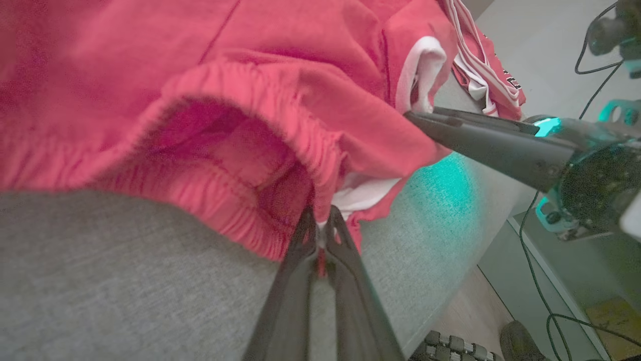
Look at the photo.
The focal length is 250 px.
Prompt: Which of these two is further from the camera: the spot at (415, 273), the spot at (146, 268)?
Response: The spot at (415, 273) is more distant.

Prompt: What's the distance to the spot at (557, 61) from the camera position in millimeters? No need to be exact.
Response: Around 598 millimeters.

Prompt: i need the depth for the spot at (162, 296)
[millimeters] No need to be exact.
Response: It's 88 millimeters away.

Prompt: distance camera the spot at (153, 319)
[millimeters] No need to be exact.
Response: Depth: 84 millimeters.

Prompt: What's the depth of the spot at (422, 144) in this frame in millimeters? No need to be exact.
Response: Maybe 125 millimeters.

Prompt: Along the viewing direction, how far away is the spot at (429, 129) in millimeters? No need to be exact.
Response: I'd estimate 137 millimeters.

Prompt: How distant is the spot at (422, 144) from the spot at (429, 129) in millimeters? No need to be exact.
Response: Looks like 19 millimeters.

